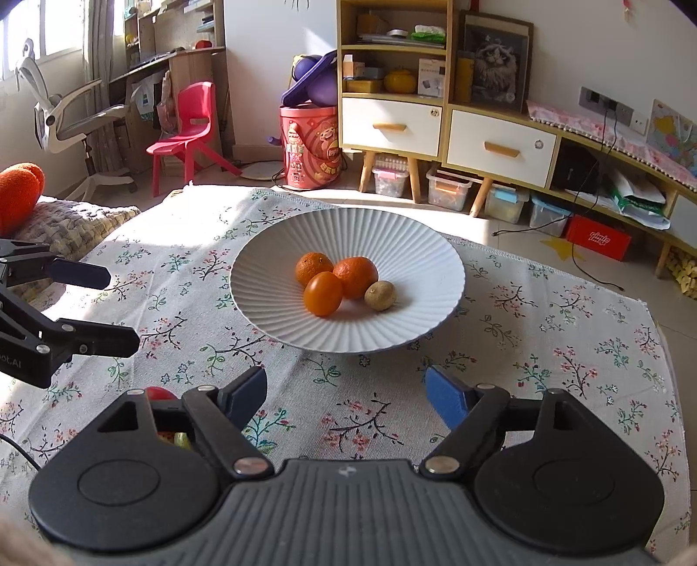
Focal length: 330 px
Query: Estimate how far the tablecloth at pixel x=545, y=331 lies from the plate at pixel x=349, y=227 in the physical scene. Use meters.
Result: 0.238 meters
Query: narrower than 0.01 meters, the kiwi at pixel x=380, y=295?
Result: no
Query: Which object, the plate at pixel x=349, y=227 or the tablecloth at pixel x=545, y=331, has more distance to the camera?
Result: the plate
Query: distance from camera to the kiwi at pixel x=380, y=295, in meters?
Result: 0.267 meters
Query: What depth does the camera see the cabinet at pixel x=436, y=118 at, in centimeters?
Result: 92.7 centimeters
